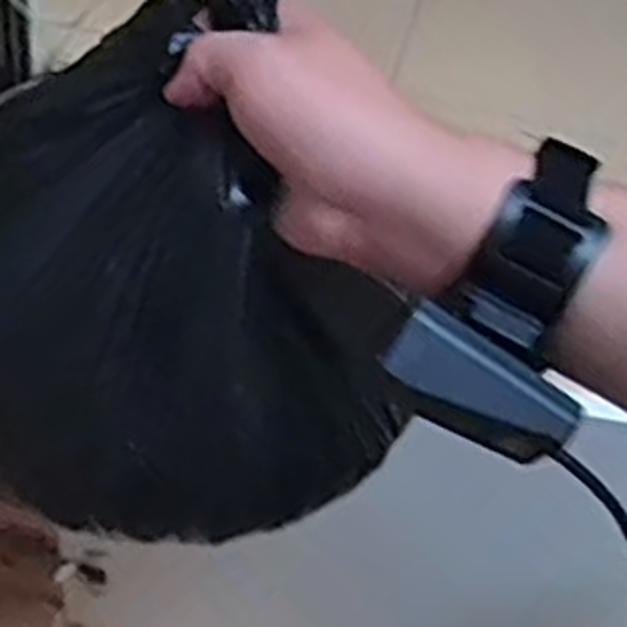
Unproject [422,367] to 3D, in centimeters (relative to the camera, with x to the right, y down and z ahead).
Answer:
(3.6, 1.8, 38.4)

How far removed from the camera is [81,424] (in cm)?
46.3

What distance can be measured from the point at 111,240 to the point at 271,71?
3.68 inches

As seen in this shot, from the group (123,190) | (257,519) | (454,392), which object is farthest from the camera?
(257,519)

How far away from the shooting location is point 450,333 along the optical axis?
1.262 feet

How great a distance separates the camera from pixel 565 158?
39.7cm

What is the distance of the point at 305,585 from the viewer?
103.6 cm

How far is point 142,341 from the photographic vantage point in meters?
0.456

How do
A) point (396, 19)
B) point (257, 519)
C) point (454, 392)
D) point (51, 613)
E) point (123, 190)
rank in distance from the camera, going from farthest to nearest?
point (396, 19) > point (51, 613) > point (257, 519) > point (123, 190) > point (454, 392)

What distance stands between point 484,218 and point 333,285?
0.294 ft

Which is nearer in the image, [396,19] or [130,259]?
[130,259]

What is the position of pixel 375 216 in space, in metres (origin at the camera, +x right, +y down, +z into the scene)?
(0.022, -0.034, 0.402)

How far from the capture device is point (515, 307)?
0.394 m

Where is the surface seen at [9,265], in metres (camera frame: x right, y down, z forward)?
(-0.118, -0.019, 0.442)

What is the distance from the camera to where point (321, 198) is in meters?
0.407

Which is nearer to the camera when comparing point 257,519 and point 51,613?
point 257,519

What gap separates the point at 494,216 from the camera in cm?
39.1

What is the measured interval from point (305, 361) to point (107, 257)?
0.096 meters

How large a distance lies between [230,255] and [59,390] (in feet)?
0.285

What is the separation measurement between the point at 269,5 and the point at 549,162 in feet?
0.405

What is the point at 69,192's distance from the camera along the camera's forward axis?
442 millimetres

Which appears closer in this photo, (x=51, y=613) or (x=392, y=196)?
(x=392, y=196)

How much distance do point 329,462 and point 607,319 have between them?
0.164 metres
